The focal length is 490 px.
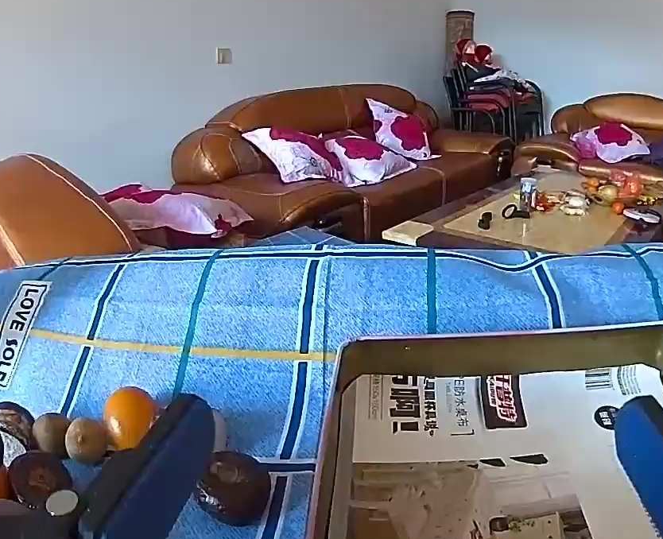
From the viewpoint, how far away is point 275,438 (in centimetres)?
26.1

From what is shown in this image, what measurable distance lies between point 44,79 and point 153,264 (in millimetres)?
2101

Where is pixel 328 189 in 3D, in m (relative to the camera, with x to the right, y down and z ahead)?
(-0.015, -0.344, 2.101)

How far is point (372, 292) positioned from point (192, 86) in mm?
2490

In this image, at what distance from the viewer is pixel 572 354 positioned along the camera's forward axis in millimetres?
254

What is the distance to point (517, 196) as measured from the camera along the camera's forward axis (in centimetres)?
179.0

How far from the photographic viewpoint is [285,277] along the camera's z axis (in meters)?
0.333

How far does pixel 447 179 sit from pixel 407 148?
0.390 m

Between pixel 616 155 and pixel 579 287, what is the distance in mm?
3066

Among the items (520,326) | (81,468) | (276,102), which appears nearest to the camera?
(81,468)

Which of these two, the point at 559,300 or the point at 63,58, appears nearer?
the point at 559,300

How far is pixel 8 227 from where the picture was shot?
3.027ft

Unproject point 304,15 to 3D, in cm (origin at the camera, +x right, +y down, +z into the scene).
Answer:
(-22.3, -163.8, 287.8)

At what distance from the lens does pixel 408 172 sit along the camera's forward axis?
2.574 m

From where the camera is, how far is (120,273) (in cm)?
35.7

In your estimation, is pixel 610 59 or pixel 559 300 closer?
pixel 559 300

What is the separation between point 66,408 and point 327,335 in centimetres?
18.6

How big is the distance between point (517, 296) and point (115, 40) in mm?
2418

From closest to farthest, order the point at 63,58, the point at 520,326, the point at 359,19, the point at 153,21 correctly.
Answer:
the point at 520,326, the point at 63,58, the point at 153,21, the point at 359,19

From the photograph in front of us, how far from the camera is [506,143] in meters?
3.271

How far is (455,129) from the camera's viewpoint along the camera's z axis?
3.551m

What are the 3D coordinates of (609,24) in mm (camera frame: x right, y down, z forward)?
(2218, -2050, 3182)

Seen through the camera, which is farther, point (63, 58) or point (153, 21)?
point (153, 21)
